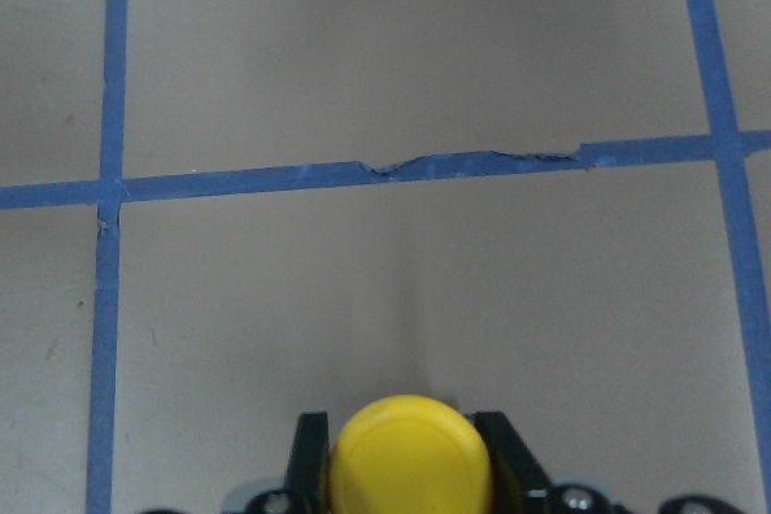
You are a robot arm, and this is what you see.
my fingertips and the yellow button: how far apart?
roughly 15 mm
